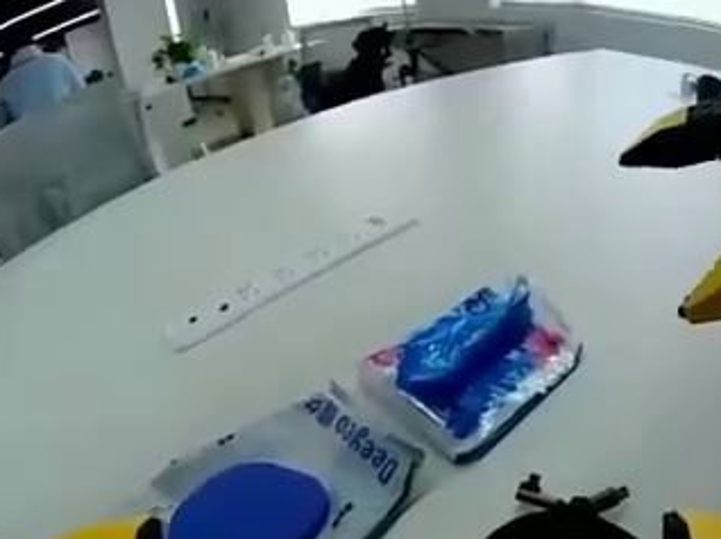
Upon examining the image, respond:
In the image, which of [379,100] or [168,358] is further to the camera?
[379,100]

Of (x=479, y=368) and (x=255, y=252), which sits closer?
(x=479, y=368)

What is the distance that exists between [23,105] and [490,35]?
2.31m

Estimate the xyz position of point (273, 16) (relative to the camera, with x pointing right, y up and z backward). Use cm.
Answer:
(-86.2, 242.9, -410.2)

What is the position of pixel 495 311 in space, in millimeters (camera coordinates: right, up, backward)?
(99, -30, -342)

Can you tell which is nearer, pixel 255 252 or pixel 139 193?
pixel 255 252

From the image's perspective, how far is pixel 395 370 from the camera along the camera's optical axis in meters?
0.29

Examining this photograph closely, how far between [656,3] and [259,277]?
235.3cm

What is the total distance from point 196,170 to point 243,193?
0.23 m

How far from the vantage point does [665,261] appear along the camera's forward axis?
0.40 metres

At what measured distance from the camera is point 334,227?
556mm

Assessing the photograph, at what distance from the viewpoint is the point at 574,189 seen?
1.806 feet

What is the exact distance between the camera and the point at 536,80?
3.639ft

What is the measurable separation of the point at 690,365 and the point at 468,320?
0.576 feet

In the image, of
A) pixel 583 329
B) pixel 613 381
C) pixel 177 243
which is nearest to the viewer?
pixel 613 381

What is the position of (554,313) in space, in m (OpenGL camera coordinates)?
(0.147, -0.032, -0.342)

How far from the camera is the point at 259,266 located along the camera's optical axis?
0.51 metres

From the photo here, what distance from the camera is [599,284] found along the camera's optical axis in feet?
1.26

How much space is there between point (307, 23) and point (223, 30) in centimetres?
163.7

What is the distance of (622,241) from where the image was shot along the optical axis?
437mm

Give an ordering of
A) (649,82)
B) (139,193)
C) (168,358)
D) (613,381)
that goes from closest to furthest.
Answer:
(613,381), (168,358), (139,193), (649,82)

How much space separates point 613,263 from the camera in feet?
1.33

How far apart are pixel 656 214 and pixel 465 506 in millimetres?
413
